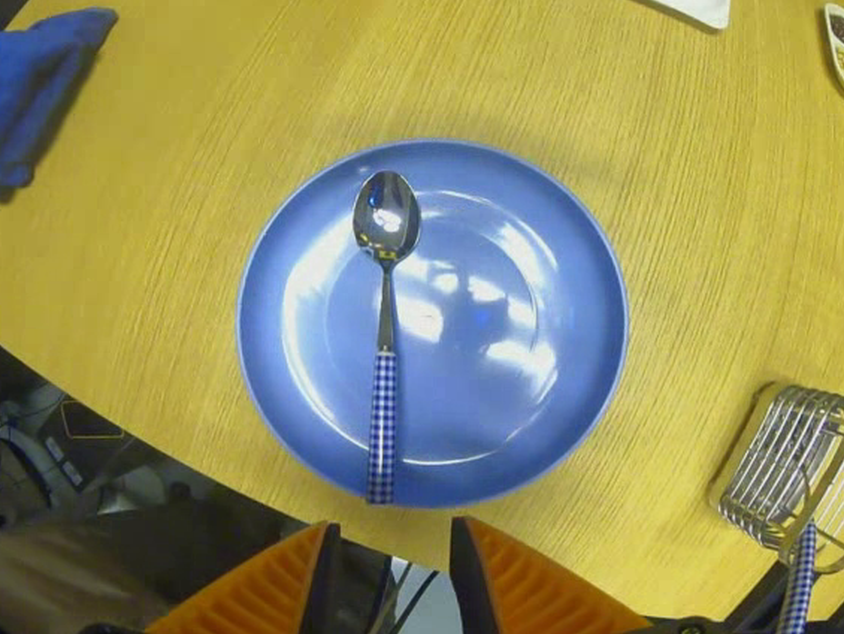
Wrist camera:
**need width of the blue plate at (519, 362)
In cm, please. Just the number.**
19.9

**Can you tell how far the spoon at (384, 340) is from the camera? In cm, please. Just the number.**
25.1

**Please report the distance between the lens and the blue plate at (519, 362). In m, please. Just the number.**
0.253

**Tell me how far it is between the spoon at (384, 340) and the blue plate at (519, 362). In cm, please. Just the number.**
7.2

